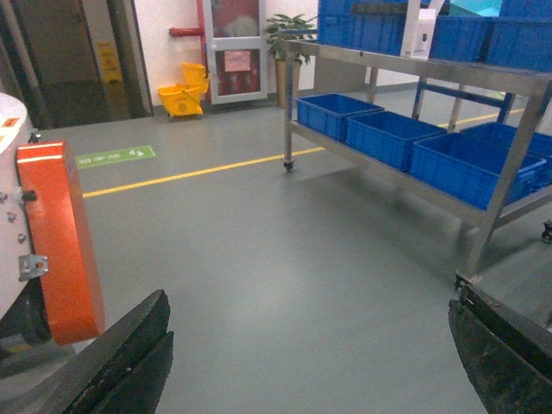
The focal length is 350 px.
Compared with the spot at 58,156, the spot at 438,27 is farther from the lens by 32.5 inches.
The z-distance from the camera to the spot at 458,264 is 66.3 inches.
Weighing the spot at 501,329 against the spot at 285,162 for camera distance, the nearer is the spot at 501,329.
